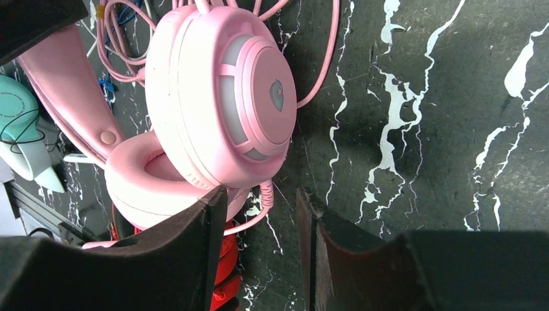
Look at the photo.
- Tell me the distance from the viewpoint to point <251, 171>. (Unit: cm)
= 14.7
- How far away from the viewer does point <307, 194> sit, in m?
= 0.126
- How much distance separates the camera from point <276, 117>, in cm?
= 15.4
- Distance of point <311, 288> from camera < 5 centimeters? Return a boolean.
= false
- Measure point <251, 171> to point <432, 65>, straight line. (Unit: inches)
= 4.7
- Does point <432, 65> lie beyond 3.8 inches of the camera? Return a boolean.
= true
